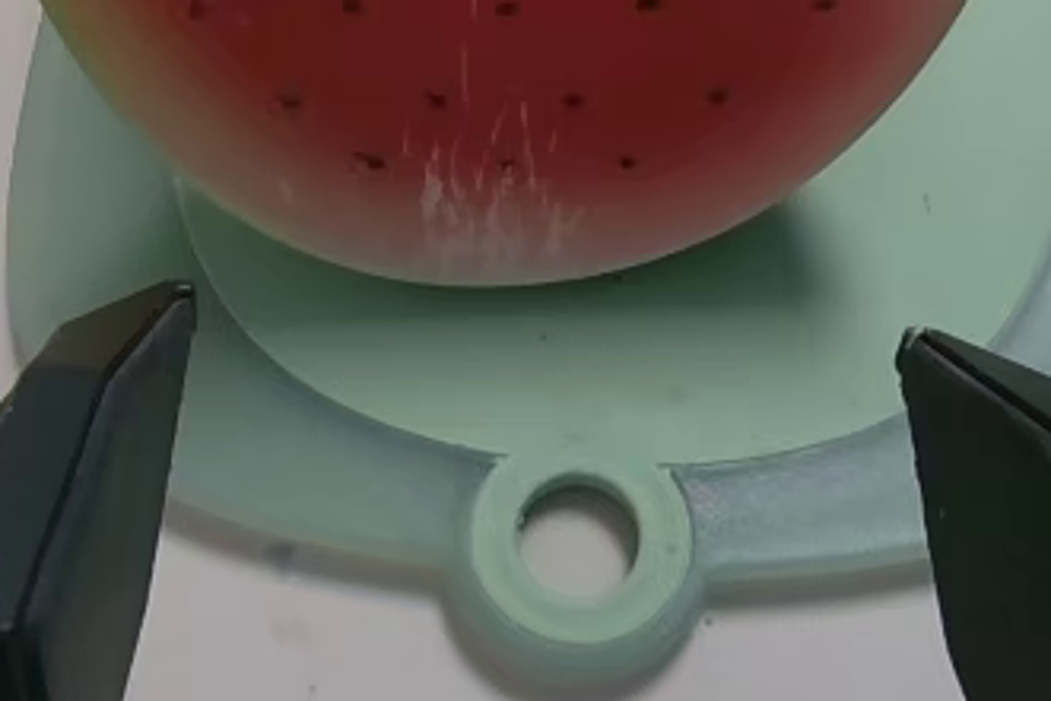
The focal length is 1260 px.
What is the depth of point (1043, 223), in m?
0.201
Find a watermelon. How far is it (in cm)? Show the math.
Position in the image: (439, 106)
Edge pixels: (119, 106), (887, 106)
Size in the image = 887 - 119 = 768 px
Physical size ~ 10.5 cm
Depth = focal length * physical size / size in the image = 1260 * 10.5 / 768 = 17.2 cm
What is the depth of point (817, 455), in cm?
18.6
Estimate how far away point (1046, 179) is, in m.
0.204
